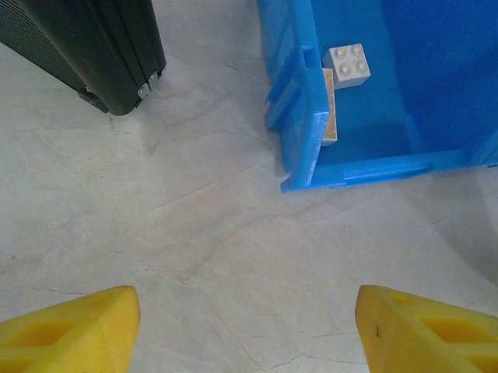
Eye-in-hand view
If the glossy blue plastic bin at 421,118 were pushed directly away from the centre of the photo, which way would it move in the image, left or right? right
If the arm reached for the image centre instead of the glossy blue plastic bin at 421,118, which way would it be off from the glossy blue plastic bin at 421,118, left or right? left
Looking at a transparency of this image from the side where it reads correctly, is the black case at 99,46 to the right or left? left
